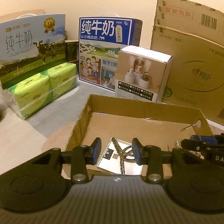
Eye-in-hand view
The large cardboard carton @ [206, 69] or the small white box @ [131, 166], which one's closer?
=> the small white box
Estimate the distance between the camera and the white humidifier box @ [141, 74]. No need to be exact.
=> 320 mm
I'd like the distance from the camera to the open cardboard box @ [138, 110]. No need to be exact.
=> 362 mm
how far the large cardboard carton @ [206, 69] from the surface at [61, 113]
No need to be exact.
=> 491 mm
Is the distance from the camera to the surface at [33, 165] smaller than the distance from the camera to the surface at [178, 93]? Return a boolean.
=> true
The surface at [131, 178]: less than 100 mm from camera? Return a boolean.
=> true
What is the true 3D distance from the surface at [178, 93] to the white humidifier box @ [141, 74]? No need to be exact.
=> 198 mm
